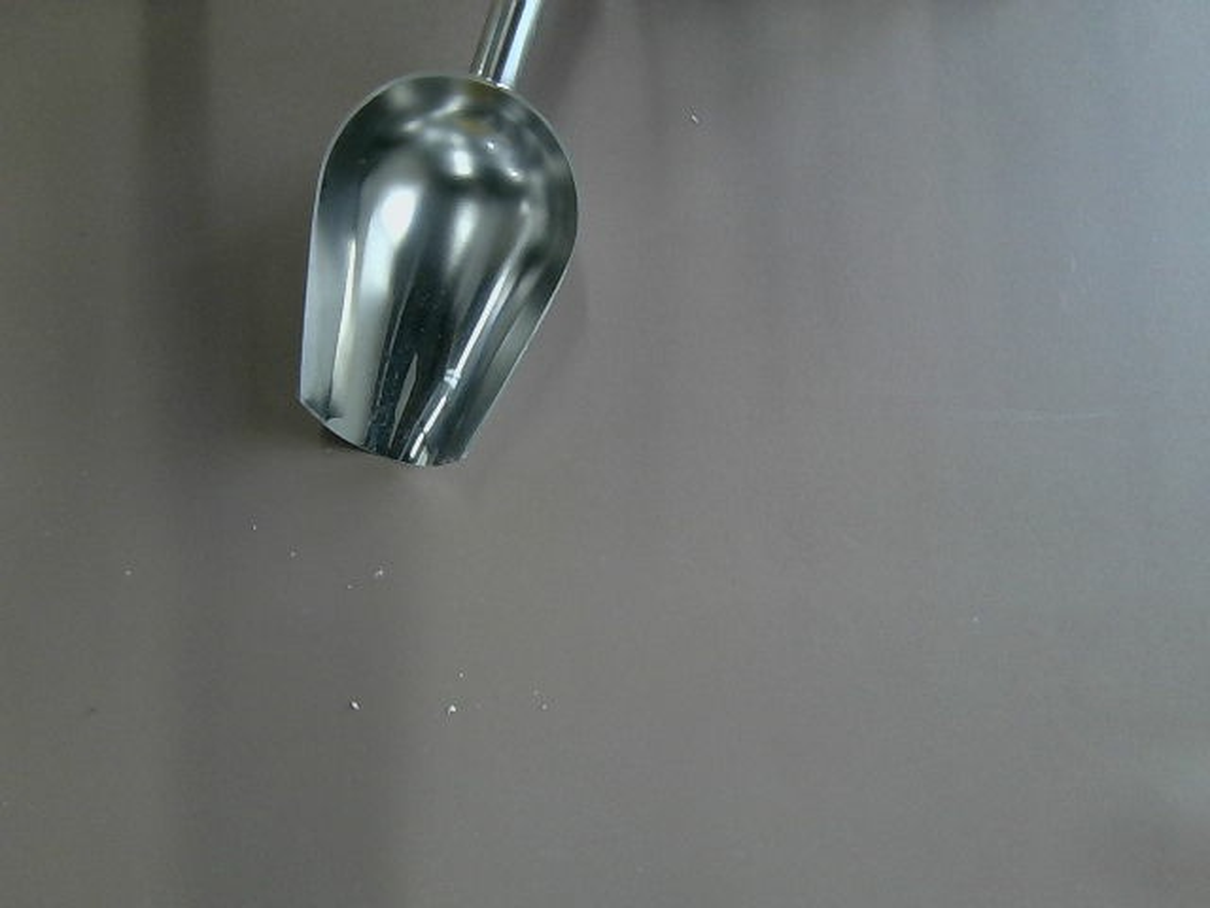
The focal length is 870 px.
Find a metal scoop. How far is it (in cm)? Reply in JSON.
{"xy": [439, 265], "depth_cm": 33.0}
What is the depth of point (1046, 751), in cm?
36.9
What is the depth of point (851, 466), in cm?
36.5
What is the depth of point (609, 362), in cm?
36.1
